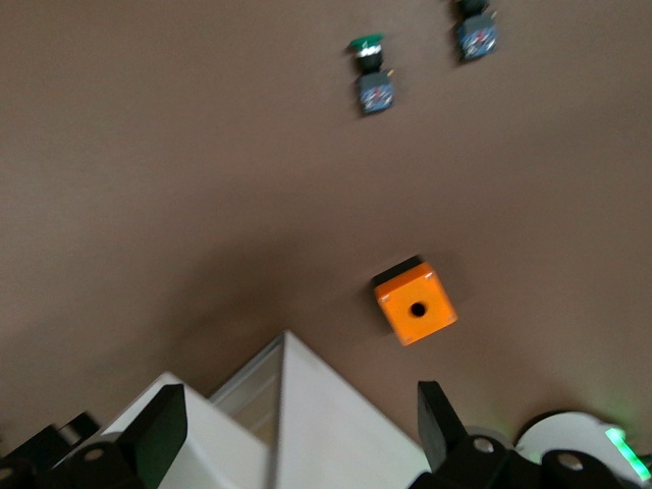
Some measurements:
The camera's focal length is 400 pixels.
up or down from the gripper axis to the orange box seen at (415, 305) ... Down.
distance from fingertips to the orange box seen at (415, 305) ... 36 cm.
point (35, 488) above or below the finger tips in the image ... Below.
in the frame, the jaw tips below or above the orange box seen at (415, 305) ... Below.
